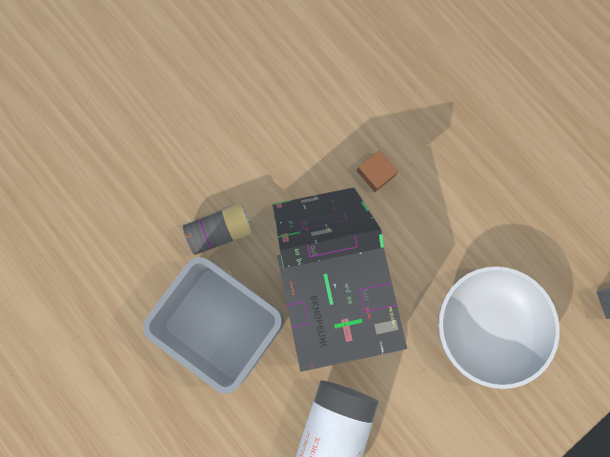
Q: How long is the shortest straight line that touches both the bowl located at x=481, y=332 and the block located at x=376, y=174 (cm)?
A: 9.7
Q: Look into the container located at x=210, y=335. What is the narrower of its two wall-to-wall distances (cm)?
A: 6.1
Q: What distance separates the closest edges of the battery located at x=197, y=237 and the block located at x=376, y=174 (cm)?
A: 9.8
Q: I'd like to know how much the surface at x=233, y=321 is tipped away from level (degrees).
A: 0
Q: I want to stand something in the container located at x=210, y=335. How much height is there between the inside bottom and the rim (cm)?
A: 4.8
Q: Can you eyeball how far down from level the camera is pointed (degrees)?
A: 81
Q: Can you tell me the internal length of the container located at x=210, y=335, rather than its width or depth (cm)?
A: 7.3
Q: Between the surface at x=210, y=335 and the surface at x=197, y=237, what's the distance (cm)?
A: 7.9
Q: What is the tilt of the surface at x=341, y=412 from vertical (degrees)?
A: 82
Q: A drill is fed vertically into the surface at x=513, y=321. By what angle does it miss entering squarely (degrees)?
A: 1
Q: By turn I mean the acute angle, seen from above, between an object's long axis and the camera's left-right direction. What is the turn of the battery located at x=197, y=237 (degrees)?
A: 21
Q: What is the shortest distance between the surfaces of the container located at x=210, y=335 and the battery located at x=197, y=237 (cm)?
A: 0.9
